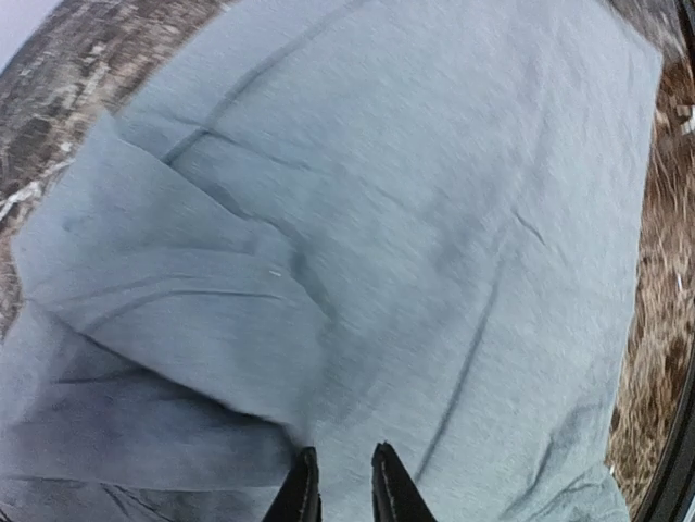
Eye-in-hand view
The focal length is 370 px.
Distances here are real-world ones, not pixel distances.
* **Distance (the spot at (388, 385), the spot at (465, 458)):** 5.6 centimeters
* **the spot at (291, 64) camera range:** 22.2 centimeters
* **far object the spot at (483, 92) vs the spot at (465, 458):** The spot at (483, 92)
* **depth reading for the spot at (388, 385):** 17.4 centimeters
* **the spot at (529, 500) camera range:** 15.1 centimeters
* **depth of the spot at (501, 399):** 17.0 centimeters
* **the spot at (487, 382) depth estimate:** 17.2 centimeters
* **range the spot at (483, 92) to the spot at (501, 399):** 18.5 centimeters
